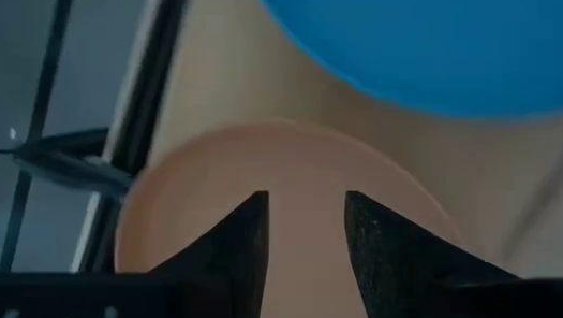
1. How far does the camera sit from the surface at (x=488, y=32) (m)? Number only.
0.115
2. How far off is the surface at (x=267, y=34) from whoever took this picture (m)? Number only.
0.209
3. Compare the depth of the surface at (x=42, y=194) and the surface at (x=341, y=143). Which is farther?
surface at (x=42, y=194)
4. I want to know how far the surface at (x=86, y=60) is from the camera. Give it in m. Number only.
1.181
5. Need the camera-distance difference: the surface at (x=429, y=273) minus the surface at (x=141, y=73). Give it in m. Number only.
-0.182
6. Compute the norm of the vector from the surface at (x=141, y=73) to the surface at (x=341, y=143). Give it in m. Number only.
0.158
